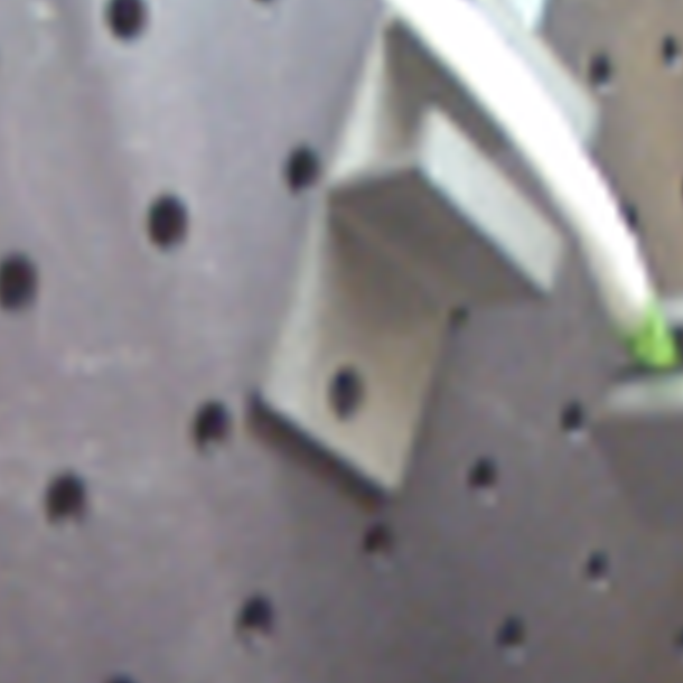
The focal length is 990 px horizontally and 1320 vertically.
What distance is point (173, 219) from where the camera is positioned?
0.516 ft

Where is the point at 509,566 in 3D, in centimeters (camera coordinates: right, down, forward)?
(3.2, 3.2, 18.5)

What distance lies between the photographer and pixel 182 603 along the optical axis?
0.150m

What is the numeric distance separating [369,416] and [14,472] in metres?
0.059

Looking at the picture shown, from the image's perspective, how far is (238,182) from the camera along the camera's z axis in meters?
0.155

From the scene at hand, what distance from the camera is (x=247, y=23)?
156 millimetres

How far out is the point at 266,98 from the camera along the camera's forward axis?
15.8 cm

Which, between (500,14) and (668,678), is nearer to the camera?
(500,14)

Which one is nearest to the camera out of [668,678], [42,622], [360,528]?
[42,622]

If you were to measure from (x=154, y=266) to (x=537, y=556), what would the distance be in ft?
0.289

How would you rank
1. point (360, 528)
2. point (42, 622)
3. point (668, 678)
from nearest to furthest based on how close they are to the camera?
point (42, 622)
point (360, 528)
point (668, 678)

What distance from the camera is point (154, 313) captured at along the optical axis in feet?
0.485

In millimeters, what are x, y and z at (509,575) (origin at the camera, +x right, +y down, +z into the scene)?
(32, 34, 185)

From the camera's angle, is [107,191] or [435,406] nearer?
[107,191]

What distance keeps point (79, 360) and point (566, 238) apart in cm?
10.0

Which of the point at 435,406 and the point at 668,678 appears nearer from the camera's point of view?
the point at 435,406

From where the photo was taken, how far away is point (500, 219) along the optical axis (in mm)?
147

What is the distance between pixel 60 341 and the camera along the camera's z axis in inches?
5.51

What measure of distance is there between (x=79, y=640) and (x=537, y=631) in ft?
0.304

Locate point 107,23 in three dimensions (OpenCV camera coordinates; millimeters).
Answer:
(-38, -39, 155)

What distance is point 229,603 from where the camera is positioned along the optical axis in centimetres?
15.4

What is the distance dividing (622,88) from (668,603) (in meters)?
0.087

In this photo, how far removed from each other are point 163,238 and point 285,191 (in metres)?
0.021
